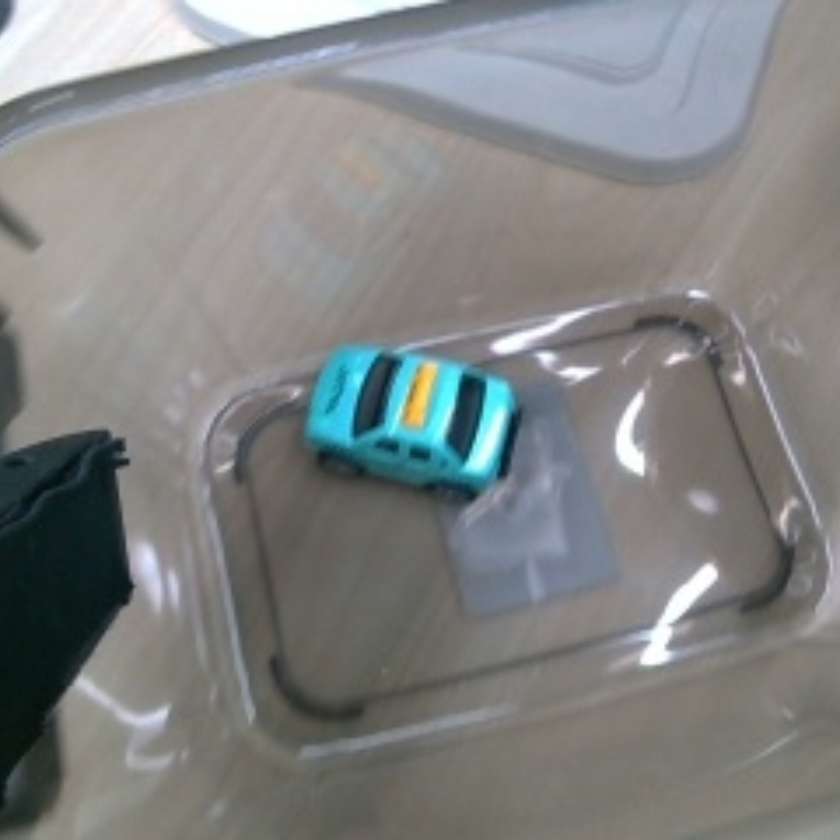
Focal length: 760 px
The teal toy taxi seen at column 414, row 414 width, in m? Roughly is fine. ~0.04 meters.
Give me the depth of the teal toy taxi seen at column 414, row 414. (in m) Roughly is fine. ~0.24 meters.
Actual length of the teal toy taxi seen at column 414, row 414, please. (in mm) ~66 millimeters.
